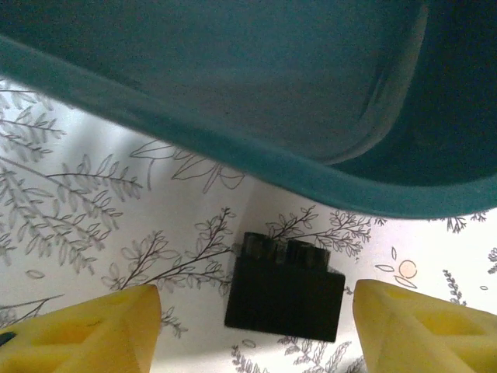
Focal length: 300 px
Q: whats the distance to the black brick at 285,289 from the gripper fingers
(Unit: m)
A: 0.015 m
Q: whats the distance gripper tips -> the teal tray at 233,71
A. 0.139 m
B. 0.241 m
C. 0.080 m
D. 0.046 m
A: C
